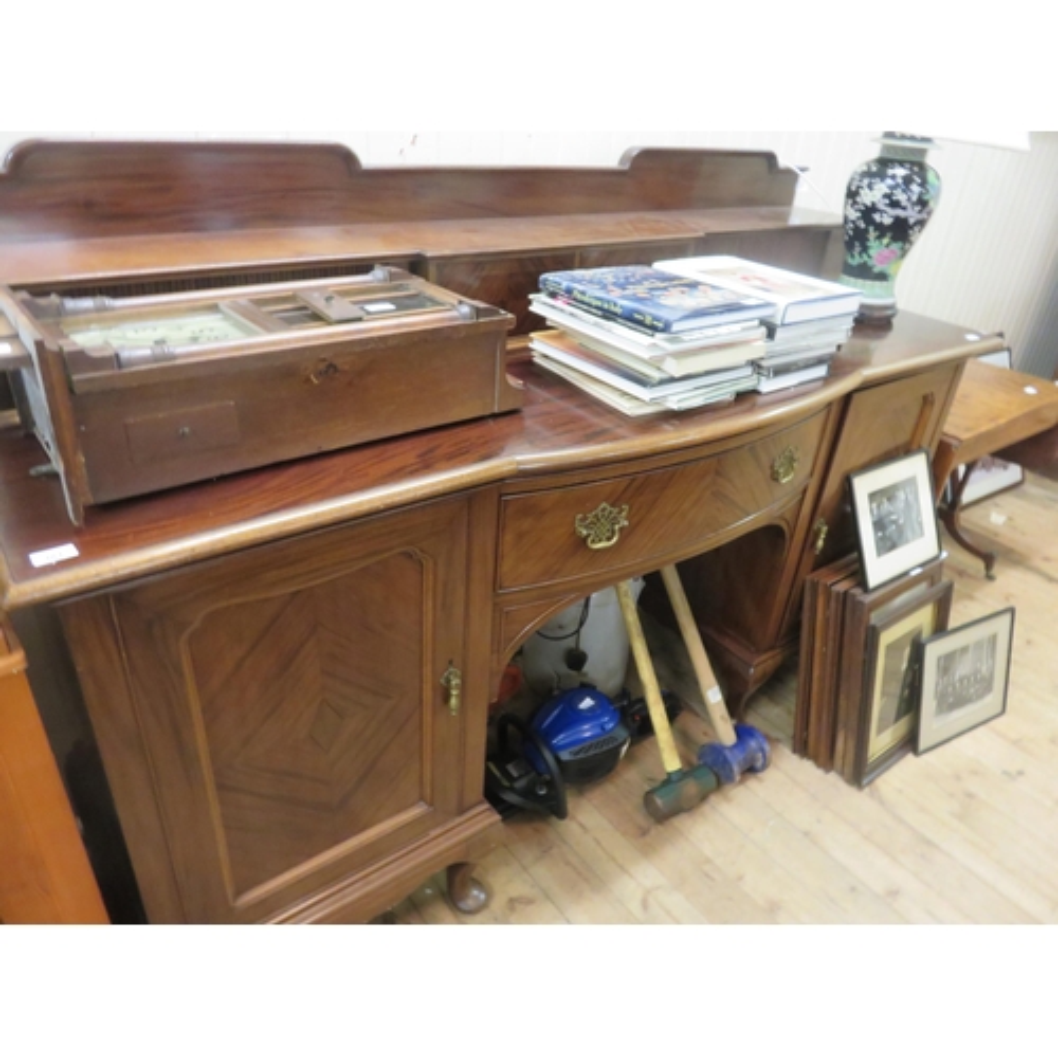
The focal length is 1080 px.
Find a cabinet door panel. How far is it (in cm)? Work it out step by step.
Pixel: (299, 705)
Edge pixels: (189, 917), (417, 511)
Apparent size = √((417 − 189)² + (917 − 511)²) = 466 px
Physical size ≈ 66.5 cm
Distance from the camera = focal length × physical size ÷ apparent size = 1080 × 66.5 ÷ 466 = 154.1 cm
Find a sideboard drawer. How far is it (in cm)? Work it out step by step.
Pixel: (650, 511)
Edge pixels: (502, 557), (815, 460)
Apparent size = √((815 − 502)² + (557 − 460)²) = 328 px
Physical size ≈ 52.2 cm
Distance from the camera = focal length × physical size ÷ apparent size = 1080 × 52.2 ÷ 328 = 171.9 cm
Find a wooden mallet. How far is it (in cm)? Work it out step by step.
Pixel: (678, 775)
Edge pixels: (623, 582), (684, 811)
Apparent size = √((684 − 623)² + (811 − 582)²) = 237 px
Physical size ≈ 48.1 cm
Distance from the camera = focal length × physical size ÷ apparent size = 1080 × 48.1 ÷ 237 = 219.2 cm
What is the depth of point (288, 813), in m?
1.607
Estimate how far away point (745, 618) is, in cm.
238.8
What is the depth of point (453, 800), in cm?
181.2
